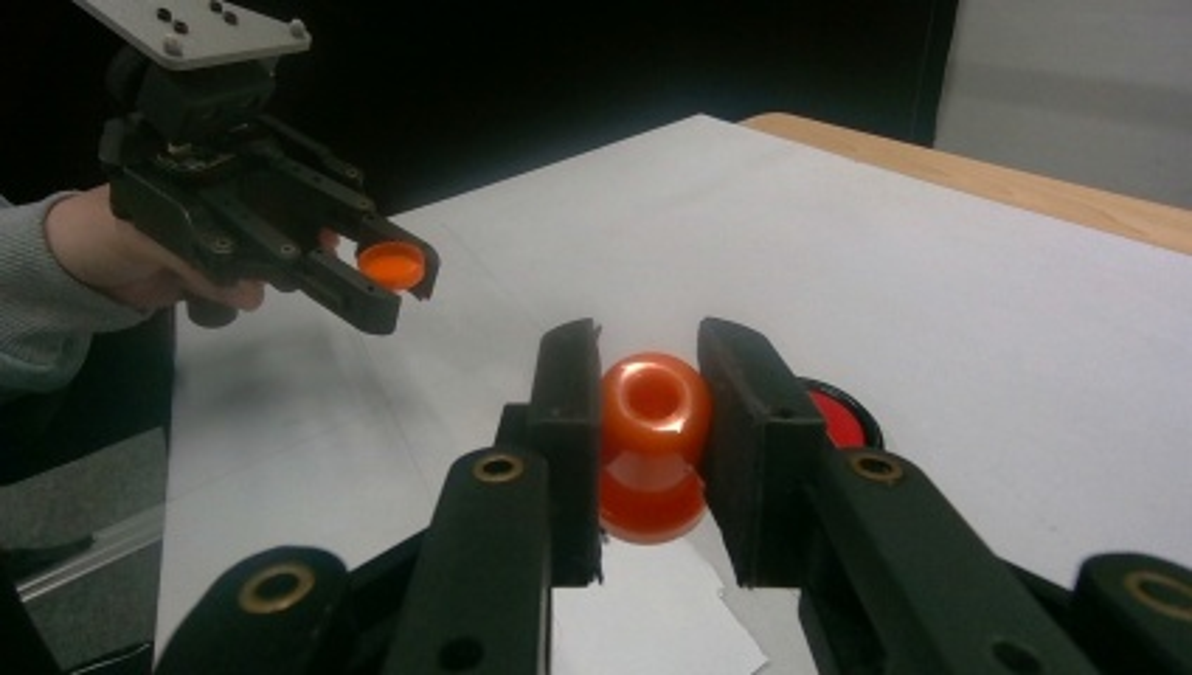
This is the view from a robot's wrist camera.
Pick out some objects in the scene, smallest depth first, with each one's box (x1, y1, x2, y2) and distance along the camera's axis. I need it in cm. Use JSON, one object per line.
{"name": "white paper sheet", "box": [554, 540, 765, 675], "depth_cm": 20.6}
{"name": "white paper sheet", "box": [157, 118, 1192, 638], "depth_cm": 26.9}

